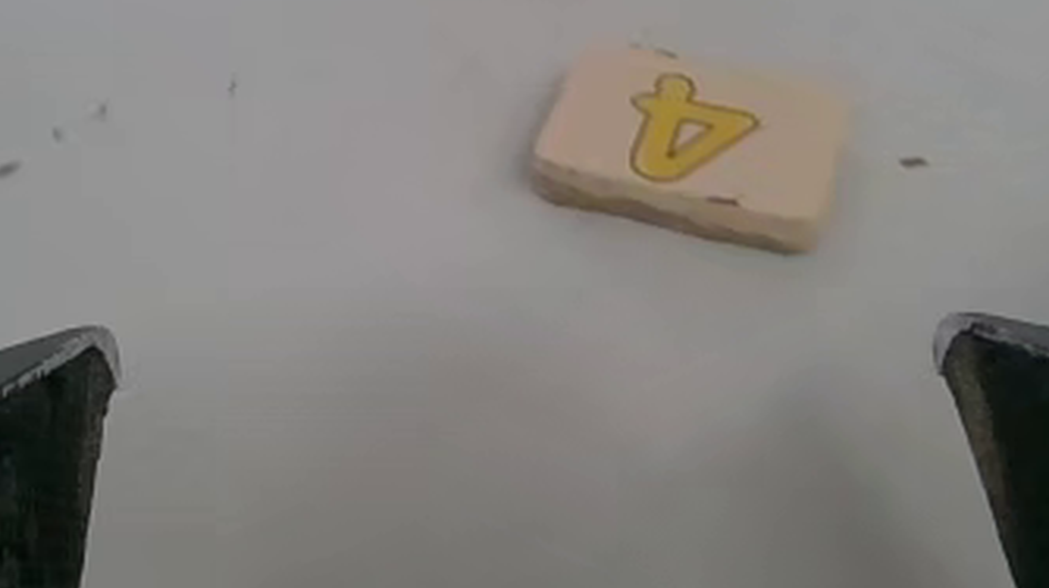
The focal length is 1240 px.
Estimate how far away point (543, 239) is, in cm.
14.6
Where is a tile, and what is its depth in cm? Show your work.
Location: (712, 151)
Endpoints: (548, 114), (833, 174)
Size in pixels = sqrt((833 - 548)^2 + (174 - 114)^2) = 291 px
Real size: about 3.5 cm
Distance = focal length * real size / size in pixels = 1240 * 3.5 / 291 = 14.9 cm
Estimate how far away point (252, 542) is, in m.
0.116
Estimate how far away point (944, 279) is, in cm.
13.9
